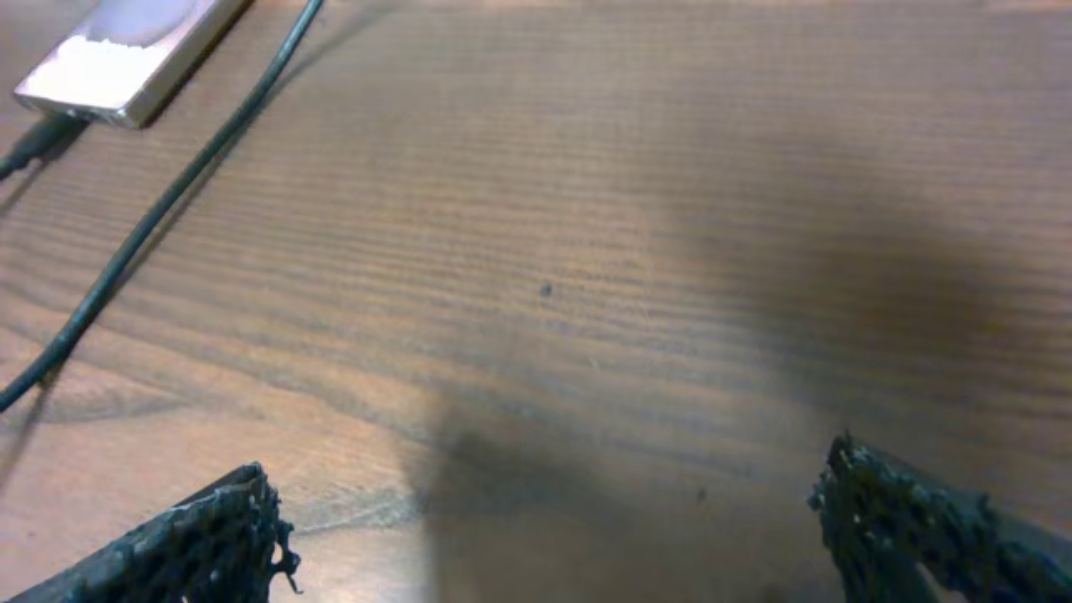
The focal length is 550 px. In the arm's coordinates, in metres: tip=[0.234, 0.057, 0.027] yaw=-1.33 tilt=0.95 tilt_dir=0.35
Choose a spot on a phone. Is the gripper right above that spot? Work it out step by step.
Phone: at (109, 76)
Where the gripper would land: (554, 525)
Offset right in the picture ≈ -0.184 m
Offset up in the picture ≈ 0.175 m
Picture right, in the arm's axes = (cos(yaw), sin(yaw)) = (cos(-1.33), sin(-1.33)) = (0.238, -0.971)
Picture up, in the arm's axes = (-sin(yaw), cos(yaw)) = (0.971, 0.238)
Move = offset right × picture right + offset up × picture up = -0.184 × (0.238, -0.971) + 0.175 × (0.971, 0.238) = (0.126, 0.220) m
Target = tip + move = (0.234, 0.057) + (0.126, 0.220) = (0.360, 0.277) m
Distance to move = √(0.126² + 0.220²) = 0.254 m
Lined up (within 0.02 m)? 0.254 ≥ 0.02, so no
